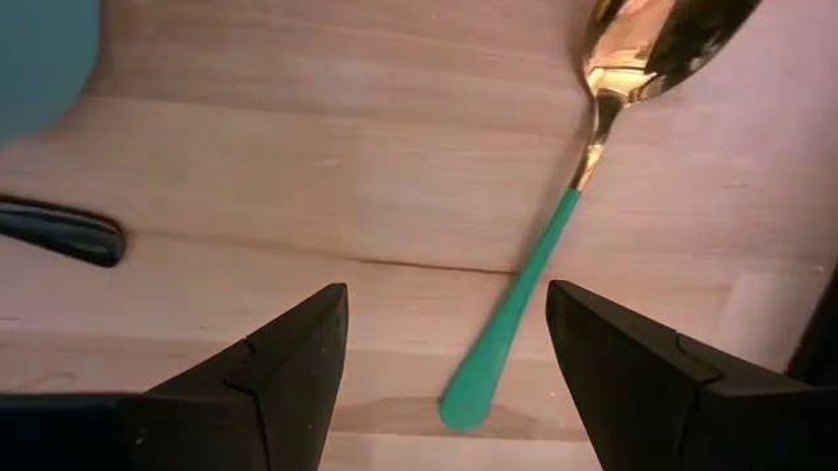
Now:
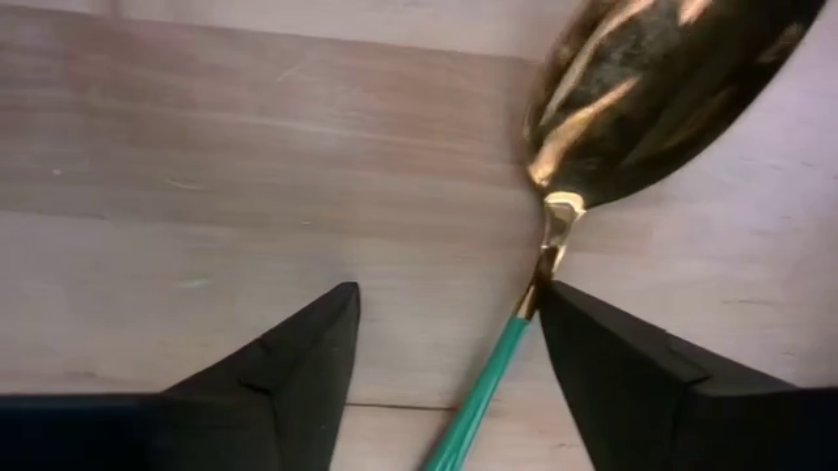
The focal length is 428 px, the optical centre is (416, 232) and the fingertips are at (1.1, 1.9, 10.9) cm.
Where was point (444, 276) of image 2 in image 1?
[515, 159]
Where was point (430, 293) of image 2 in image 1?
[503, 174]
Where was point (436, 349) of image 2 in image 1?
[504, 221]
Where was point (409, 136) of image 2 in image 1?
[497, 48]
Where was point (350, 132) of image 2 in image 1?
[455, 45]
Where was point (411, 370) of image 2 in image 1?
[484, 239]
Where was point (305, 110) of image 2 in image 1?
[424, 28]
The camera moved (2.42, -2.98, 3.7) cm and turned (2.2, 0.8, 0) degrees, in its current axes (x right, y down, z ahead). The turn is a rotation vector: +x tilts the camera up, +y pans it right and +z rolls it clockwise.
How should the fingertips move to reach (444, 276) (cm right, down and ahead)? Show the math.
In image 1: (515, 159)
Lens distortion: small
With the camera's turn undone = (515, 159) rotated by (-2.2, -0.8, 0) degrees = (508, 176)
Parallax in y = 176 - 276 = -100 px
Pixels from centre = 176 - 232 = -56 px
Depth = (focal length * move down - pixels from centre * move ahead) / parallax = (428 * (-2.98) - (-56) * 3.7) / (-100) = (-1275.44 - (-207.2)) / (-100) = -1068.24 / (-100) = 10.7 cm
Right of the camera = (x - centre x) * depth / focal length = (444 - 416) * 10.7 / 428 = 0.7 cm
Down from the camera = (y - centre y) * depth / focal length = (276 - 232) * 10.7 / 428 = 1.1 cm
From the fingertips = (right, down, depth) - fingertips = (0.7, 1.1, 10.7) - (1.1, 1.9, 10.9) = (-0.4, -0.8, -0.2) cm
Between the fingers? yes
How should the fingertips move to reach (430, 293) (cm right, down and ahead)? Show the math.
In image 1: (503, 174)
Lens distortion: small
With the camera's turn undone = (503, 174) rotated by (-2.2, -0.8, 0) degrees = (496, 191)
Parallax in y = 191 - 293 = -102 px
Pixels from centre = 191 - 232 = -41 px
Depth = (focal length * move down - pixels from centre * move ahead) / parallax = (428 * (-2.98) - (-41) * 3.7) / (-102) = (-1275.44 - (-151.7)) / (-102) = -1123.74 / (-102) = 11.0 cm
Right of the camera = (x - centre x) * depth / focal length = (430 - 416) * 11.0 / 428 = 0.4 cm
Down from the camera = (y - centre y) * depth / focal length = (293 - 232) * 11.0 / 428 = 1.6 cm
From the fingertips = (right, down, depth) - fingertips = (0.4, 1.6, 11.0) - (1.1, 1.9, 10.9) = (-0.7, -0.3, 0.1) cm
Between the fingers? yes
